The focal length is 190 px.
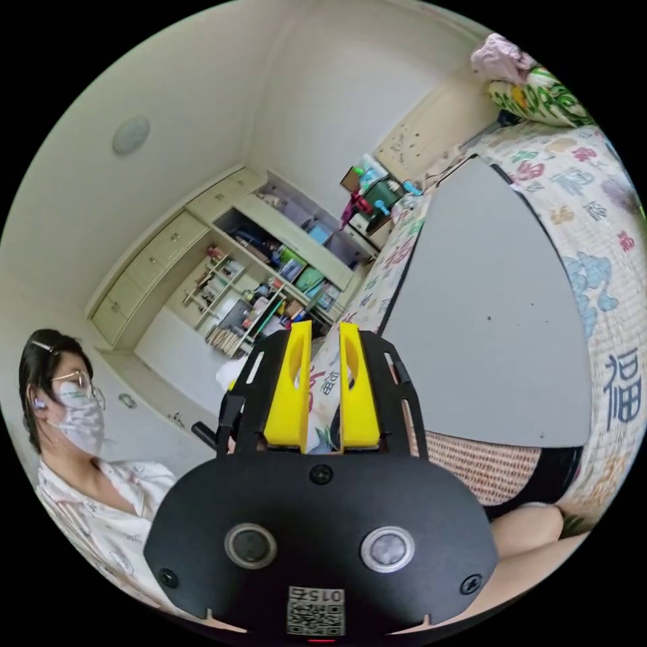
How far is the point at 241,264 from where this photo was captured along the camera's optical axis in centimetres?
330.1

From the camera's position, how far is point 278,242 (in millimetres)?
3290

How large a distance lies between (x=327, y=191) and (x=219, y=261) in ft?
7.841

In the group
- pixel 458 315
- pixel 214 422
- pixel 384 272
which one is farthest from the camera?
pixel 214 422

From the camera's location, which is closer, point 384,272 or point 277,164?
point 384,272

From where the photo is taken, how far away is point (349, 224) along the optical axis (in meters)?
2.726

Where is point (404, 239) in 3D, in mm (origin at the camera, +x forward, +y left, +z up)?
(1220, -609, 651)

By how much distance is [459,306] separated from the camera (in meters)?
0.408

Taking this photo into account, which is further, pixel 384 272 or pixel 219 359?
pixel 219 359

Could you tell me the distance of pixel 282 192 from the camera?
10.953ft

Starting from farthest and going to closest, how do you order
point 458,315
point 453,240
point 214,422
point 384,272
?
point 214,422 → point 384,272 → point 453,240 → point 458,315

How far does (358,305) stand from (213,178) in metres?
4.048

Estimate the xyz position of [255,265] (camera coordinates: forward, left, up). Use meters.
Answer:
(3.121, 1.135, 1.123)

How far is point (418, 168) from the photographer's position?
5.856ft

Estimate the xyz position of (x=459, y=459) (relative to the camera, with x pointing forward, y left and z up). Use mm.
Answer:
(224, -237, -221)

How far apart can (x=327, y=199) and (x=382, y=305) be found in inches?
125.02

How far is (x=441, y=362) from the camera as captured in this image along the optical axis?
375 millimetres

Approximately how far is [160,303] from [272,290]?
212.9cm

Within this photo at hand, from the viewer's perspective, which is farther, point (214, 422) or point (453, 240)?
point (214, 422)

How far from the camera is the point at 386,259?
1289 mm

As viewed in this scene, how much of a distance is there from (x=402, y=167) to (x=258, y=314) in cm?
306.6

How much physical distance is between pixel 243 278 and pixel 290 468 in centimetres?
383.9

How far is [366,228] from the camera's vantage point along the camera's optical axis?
2.644 m
